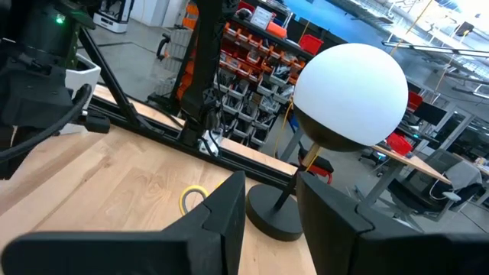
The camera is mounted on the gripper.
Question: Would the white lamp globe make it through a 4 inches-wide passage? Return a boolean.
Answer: False

